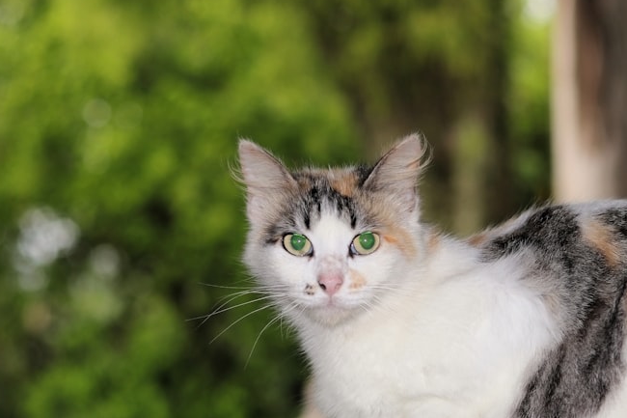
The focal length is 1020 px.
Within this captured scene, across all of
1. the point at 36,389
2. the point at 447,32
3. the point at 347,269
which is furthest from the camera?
the point at 36,389

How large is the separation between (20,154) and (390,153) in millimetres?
7546

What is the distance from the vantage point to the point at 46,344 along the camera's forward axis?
12318 mm

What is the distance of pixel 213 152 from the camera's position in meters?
9.35

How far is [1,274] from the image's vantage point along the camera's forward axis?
1022 centimetres

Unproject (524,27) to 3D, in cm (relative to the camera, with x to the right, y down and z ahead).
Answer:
(211, -182, 1025)

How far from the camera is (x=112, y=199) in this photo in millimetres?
9491

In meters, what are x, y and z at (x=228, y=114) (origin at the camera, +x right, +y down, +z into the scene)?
(-0.79, -0.88, 9.58)

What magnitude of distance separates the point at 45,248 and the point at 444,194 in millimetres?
4765

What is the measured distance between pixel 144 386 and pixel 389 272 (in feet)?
22.9

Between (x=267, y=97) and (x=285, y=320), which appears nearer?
(x=285, y=320)

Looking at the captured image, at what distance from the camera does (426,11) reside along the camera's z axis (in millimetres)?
7360

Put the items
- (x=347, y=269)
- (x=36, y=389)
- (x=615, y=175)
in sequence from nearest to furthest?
1. (x=347, y=269)
2. (x=615, y=175)
3. (x=36, y=389)

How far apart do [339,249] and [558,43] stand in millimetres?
3882

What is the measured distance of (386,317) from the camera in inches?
97.6

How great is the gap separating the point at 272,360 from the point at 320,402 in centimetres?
686

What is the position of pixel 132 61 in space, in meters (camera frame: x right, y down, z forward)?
(-1.68, -1.37, 9.65)

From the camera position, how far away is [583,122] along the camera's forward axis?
5.75 metres

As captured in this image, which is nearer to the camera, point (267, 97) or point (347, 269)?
point (347, 269)

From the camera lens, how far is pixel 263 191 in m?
2.72

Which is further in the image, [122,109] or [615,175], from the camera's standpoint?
[122,109]

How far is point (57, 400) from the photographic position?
9320 mm

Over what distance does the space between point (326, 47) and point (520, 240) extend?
5611 millimetres
